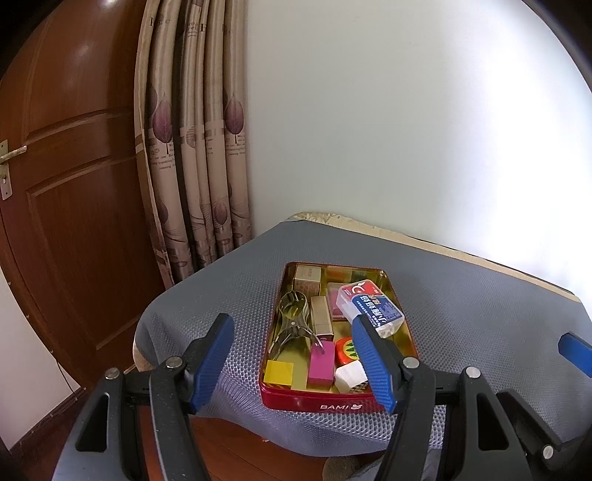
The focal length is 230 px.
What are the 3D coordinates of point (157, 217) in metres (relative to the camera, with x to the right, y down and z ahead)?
(-0.395, -0.108, 0.584)

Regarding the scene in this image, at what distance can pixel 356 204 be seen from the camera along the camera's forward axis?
27.18 inches

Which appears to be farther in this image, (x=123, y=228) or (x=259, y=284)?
(x=123, y=228)

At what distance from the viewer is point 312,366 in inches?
9.42

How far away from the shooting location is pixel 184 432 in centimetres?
4.2

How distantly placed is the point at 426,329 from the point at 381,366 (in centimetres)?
31.2

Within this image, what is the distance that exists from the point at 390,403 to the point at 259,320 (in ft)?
0.940

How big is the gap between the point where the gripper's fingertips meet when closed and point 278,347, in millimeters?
162

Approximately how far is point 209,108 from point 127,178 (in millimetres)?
363

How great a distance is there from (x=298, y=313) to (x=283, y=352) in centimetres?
5.8

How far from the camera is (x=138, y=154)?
0.541 meters

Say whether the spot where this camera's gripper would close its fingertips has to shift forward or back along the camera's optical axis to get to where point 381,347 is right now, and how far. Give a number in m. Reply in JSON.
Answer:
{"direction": "back", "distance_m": 0.049}

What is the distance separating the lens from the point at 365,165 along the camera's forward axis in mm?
622

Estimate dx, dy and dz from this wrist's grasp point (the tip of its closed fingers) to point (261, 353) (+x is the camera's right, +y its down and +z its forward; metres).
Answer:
(-0.040, 0.095, 0.148)

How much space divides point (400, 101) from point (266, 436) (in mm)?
866

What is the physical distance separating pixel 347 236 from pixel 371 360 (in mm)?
549

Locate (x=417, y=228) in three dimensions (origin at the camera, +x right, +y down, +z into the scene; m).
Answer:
(0.384, -0.078, 0.618)

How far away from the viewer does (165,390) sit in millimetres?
55

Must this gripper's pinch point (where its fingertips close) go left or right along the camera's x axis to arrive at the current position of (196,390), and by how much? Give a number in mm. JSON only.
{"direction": "left", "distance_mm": 32}

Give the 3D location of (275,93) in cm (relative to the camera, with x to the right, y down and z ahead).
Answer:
(-5.7, -55.7, 64.4)

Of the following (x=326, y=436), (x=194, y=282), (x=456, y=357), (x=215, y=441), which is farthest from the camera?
(x=215, y=441)

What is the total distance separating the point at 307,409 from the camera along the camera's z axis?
194 millimetres

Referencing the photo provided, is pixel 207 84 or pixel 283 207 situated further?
pixel 283 207

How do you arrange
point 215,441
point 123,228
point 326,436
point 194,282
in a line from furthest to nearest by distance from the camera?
point 123,228 → point 215,441 → point 194,282 → point 326,436

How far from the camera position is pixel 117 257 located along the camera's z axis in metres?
0.625

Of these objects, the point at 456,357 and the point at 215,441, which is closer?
the point at 456,357

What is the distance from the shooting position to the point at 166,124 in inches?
20.14
